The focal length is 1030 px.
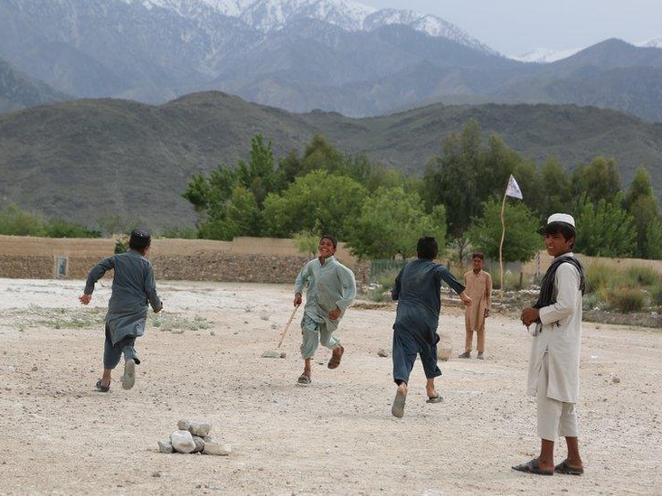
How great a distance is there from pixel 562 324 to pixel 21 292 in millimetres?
24840

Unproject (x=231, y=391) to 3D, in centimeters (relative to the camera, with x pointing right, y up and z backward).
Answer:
(-111, -161, -1156)

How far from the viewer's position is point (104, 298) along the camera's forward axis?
29998 millimetres

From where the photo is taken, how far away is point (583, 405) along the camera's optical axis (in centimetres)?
1147

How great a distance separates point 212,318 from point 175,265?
29.5 metres

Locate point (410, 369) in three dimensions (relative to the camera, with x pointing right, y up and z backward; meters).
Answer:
(0.79, -1.22, -10.33)

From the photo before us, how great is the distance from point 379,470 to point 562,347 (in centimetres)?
151

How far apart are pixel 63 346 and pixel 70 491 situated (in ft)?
34.4

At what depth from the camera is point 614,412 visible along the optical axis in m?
11.0

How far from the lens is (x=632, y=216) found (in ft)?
217

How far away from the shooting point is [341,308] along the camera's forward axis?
12.1m

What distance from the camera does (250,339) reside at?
1913 cm

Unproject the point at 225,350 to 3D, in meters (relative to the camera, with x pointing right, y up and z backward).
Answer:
(-1.68, -1.65, -16.50)

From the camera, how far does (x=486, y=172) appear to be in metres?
70.3

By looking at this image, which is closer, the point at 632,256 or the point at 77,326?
the point at 77,326

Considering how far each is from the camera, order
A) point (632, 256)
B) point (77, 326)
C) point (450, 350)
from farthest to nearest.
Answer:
point (632, 256), point (77, 326), point (450, 350)

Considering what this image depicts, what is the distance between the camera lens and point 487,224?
174 ft

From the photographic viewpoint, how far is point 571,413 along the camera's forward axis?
7255 mm

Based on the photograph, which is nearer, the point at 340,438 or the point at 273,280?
the point at 340,438

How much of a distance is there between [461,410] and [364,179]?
207 ft

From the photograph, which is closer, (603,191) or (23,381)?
(23,381)

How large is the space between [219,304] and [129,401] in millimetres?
20220

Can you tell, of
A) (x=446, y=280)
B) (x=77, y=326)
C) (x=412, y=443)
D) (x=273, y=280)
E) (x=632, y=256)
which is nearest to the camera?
(x=412, y=443)
